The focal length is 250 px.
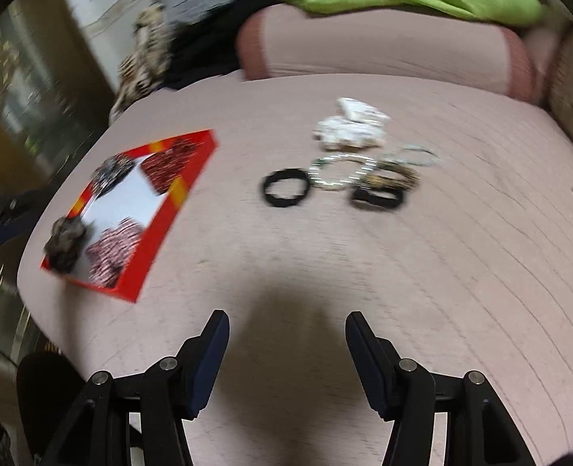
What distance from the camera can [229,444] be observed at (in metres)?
0.126

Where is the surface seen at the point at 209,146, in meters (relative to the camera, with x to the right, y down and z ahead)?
(-0.111, -0.129, 0.336)

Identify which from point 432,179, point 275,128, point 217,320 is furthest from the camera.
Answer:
point 275,128

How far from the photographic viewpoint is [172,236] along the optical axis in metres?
0.257

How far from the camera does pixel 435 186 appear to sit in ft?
0.740

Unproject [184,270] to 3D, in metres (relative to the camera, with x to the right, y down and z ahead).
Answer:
(-0.098, 0.035, 0.223)

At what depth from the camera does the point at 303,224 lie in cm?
23.0

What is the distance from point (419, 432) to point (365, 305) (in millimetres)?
132

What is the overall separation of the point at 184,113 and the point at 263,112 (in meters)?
0.238

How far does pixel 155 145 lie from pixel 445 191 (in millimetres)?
435

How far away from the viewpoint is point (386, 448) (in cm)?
10.5

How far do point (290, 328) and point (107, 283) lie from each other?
0.622ft

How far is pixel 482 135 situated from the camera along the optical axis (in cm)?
25.9

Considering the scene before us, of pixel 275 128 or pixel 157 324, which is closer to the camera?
pixel 157 324

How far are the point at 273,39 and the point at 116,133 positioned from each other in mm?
542

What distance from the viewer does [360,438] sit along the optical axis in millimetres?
114

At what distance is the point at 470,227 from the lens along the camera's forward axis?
0.187 m

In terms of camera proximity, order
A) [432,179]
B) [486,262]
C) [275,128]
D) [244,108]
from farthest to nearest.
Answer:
1. [244,108]
2. [275,128]
3. [432,179]
4. [486,262]

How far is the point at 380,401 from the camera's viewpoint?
0.201 feet

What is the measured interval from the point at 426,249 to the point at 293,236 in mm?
119

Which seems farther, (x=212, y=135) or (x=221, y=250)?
(x=212, y=135)

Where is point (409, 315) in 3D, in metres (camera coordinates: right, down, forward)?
(0.090, 0.059, 0.157)

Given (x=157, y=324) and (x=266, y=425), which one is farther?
(x=157, y=324)
